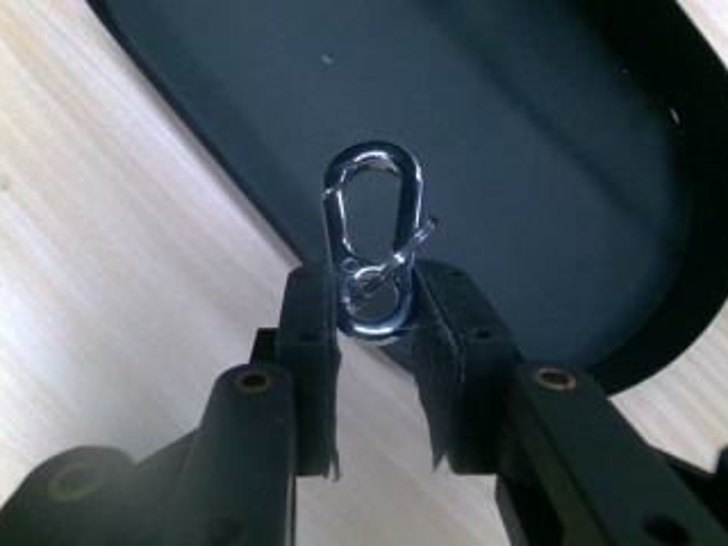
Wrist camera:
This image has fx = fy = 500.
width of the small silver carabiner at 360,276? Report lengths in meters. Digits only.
0.021

